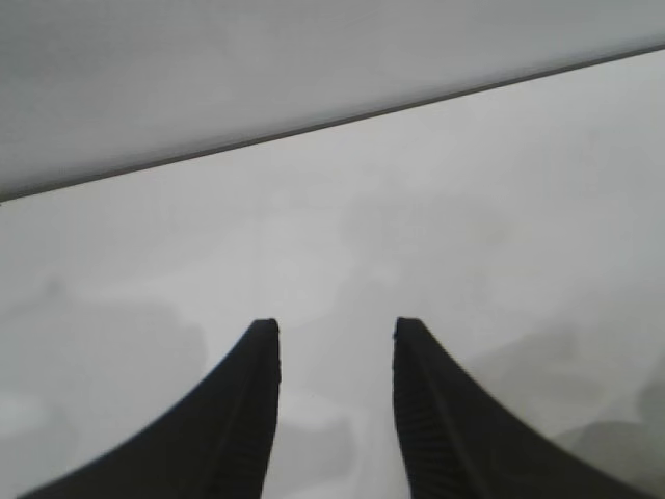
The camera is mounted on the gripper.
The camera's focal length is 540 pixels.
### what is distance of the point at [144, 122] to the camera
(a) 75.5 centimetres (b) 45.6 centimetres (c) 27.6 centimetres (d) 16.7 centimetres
(c)

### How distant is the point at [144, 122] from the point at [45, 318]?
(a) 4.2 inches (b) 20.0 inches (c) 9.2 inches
(a)

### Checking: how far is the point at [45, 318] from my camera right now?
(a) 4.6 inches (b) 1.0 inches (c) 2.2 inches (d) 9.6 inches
(d)

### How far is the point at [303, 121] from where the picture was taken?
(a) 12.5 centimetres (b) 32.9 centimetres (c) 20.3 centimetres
(b)

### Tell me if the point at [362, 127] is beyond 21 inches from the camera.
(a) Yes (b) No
(b)

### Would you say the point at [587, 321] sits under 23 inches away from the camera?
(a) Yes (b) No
(a)

